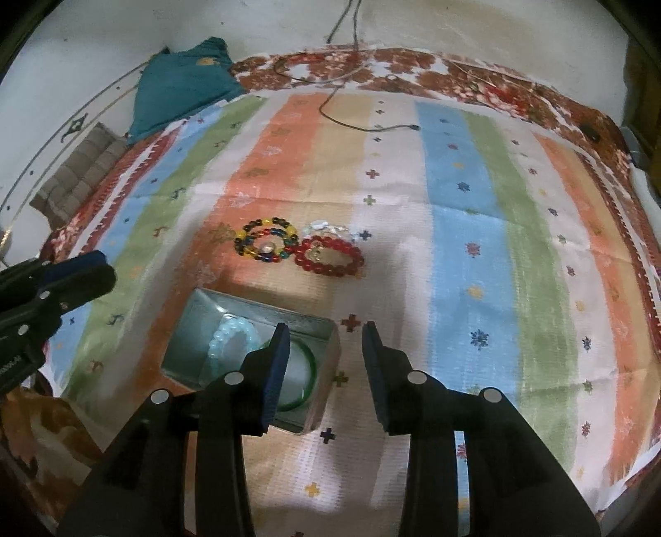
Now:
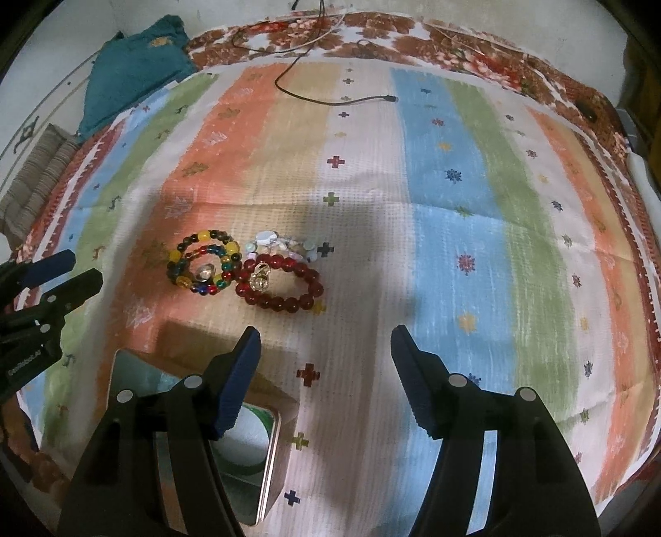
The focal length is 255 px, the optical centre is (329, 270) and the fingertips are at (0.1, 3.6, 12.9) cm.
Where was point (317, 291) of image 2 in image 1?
[359, 262]
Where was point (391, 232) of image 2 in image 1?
[415, 224]
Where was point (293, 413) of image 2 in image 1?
[336, 354]
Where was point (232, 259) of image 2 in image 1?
[291, 238]
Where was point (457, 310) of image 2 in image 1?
[467, 282]
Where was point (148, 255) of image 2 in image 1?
[215, 233]
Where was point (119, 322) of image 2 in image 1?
[182, 282]
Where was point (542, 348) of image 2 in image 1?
[540, 320]
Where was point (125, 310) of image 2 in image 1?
[190, 273]
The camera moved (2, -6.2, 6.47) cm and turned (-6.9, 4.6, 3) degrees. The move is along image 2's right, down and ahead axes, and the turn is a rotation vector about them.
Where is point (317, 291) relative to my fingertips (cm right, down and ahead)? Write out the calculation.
Same point in image 1: (359, 262)
Lens distortion: small
Without the rotation = (359, 262) rotated by (6.9, -4.6, -3) degrees = (337, 230)
Disparity in y = 230 - 291 = -61 px
Pixels from centre = 230 - 270 = -40 px
Depth = (focal length * move down - pixels from centre * move ahead) / disparity = (255 * (-6.2) - (-40) * 6.47) / (-61) = (-1581 - (-258.8)) / (-61) = -1322.2 / (-61) = 21.7 cm
Right of the camera = (x - centre x) * depth / focal length = (317 - 329) * 21.7 / 255 = -1.0 cm
Down from the camera = (y - centre y) * depth / focal length = (291 - 270) * 21.7 / 255 = 1.8 cm
From the fingertips = (right, down, depth) - fingertips = (-1.0, 1.8, 21.7) - (0.1, 3.6, 12.9) = (-1.1, -1.8, 8.8) cm
Between the fingers? no
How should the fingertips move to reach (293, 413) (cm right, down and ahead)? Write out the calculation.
Same point in image 1: (336, 354)
Lens distortion: too large to triangulate
Estimated depth ~ 17.3 cm
Right of the camera ~ -2.8 cm
Down from the camera ~ 11.0 cm
From the fingertips = (right, down, depth) - fingertips = (-2.8, 11.0, 17.3) - (0.1, 3.6, 12.9) = (-2.9, 7.4, 4.4) cm
Between the fingers? no
